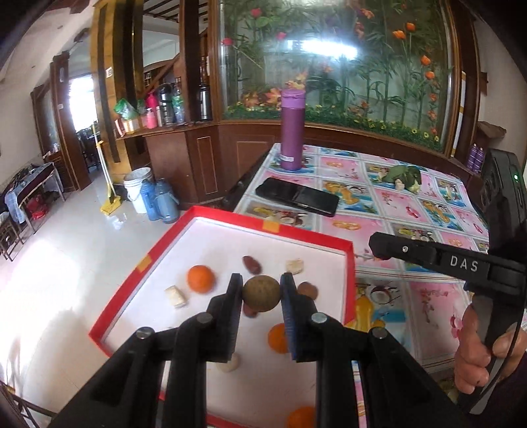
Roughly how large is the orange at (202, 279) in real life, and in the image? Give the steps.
Actual span ≈ 3.3 cm
Opposite edges: (186, 279), (215, 279)
Span in pixels = 215 - 186 = 29 px
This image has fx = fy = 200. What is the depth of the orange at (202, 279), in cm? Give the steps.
Depth = focal length × actual span / span in pixels = 200 × 3.3 / 29 = 22.8 cm
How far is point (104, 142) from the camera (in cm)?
152.1
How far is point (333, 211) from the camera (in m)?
0.372
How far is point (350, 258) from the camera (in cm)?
25.8
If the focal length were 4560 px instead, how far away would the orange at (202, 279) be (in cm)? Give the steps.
Depth = focal length × actual span / span in pixels = 4560 × 3.3 / 29 = 518.9 cm
